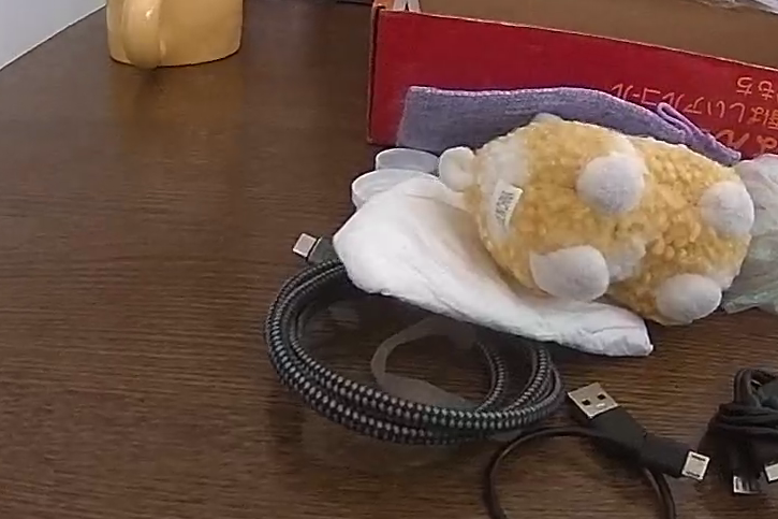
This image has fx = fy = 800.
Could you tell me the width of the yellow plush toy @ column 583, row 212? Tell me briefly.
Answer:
Maybe 5.2 centimetres.
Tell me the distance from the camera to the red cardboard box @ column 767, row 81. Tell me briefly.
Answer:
35.7 centimetres or so.
